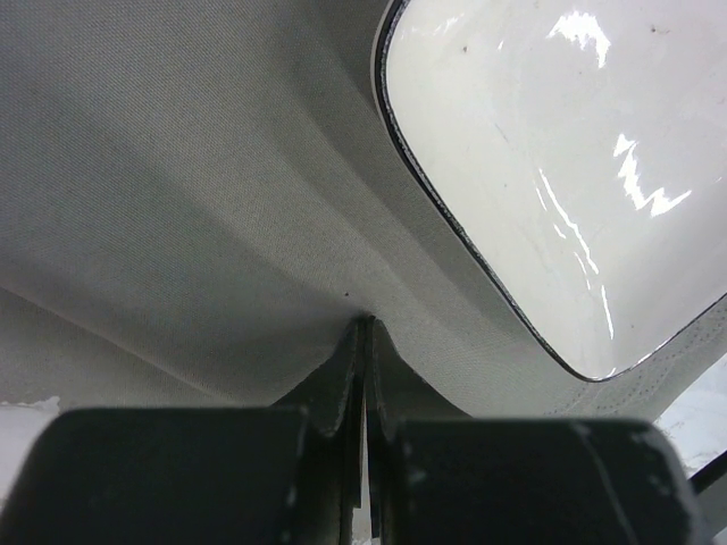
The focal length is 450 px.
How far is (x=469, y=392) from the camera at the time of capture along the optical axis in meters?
0.181

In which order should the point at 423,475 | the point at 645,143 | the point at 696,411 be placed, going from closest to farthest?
1. the point at 423,475
2. the point at 645,143
3. the point at 696,411

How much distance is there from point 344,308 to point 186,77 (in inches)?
3.01

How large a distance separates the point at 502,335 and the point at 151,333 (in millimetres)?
122

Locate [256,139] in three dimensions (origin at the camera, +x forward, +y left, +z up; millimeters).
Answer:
(106, 27, 32)

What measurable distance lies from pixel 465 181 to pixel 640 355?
0.102m

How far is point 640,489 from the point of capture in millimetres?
31

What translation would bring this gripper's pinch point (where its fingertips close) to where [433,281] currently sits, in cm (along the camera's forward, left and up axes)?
(-0.2, -2.2, 1.6)

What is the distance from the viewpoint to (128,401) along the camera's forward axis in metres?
0.134

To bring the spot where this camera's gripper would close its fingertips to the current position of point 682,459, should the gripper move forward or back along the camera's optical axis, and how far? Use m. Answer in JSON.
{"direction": "forward", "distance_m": 0.172}

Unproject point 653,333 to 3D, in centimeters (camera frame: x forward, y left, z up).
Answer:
(16.5, -10.6, -2.2)

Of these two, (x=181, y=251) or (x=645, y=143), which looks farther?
(x=645, y=143)

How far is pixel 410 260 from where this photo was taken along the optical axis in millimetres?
140

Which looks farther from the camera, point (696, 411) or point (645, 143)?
point (696, 411)

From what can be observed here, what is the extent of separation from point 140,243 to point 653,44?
0.492ft

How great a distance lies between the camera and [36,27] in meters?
0.084

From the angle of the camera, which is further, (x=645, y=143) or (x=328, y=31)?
(x=645, y=143)

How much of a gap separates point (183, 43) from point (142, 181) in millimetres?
32

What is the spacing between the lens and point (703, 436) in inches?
12.44

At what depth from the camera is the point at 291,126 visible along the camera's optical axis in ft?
0.350

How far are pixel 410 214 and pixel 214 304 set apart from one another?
2.44 inches

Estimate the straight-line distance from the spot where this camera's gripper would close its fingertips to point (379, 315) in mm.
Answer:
8

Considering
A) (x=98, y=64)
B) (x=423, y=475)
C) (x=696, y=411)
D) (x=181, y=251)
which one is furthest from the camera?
(x=696, y=411)

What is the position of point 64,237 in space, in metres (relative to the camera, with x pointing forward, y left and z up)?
(0.104, 0.072, 0.008)

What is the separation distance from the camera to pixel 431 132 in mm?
114

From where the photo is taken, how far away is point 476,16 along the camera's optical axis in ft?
0.348

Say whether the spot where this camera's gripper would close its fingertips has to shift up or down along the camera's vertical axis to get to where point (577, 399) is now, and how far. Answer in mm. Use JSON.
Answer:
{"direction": "down", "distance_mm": 41}
